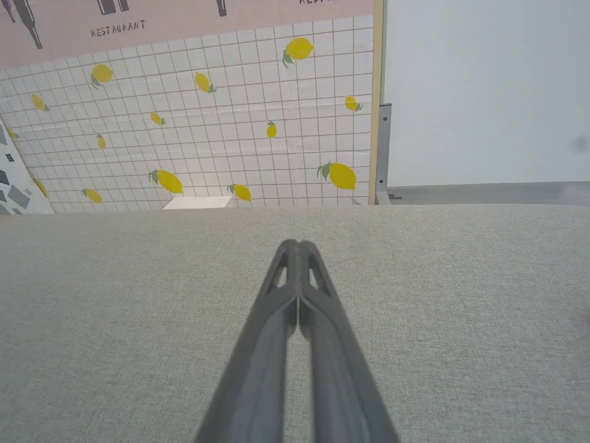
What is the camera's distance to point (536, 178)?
104.3 centimetres

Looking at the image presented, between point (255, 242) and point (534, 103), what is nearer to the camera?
point (255, 242)

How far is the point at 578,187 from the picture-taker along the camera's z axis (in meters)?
1.04

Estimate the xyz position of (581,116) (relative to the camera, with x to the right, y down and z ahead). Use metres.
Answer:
(0.882, -0.323, 0.926)

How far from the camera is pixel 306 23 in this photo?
75.1 centimetres

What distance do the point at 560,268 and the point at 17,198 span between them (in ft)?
5.54

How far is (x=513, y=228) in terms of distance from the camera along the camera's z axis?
1.202ft

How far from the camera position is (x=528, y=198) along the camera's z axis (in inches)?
40.78

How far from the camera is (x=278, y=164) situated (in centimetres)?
95.6

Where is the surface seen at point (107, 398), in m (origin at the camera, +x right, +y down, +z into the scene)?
(-0.141, 0.134, 0.223)

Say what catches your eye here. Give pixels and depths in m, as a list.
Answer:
- plain white wall (527, 93): 0.916 m
- pink poster reading RESTAURANT (170, 18): 0.785 m

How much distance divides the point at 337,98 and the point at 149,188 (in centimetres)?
71.8

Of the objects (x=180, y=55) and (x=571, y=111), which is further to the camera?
(x=571, y=111)

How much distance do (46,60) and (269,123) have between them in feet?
2.35

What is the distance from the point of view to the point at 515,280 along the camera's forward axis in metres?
0.29

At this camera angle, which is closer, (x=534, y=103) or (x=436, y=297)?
(x=436, y=297)

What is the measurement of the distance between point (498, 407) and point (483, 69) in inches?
39.44

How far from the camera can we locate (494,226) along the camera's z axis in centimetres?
37.4
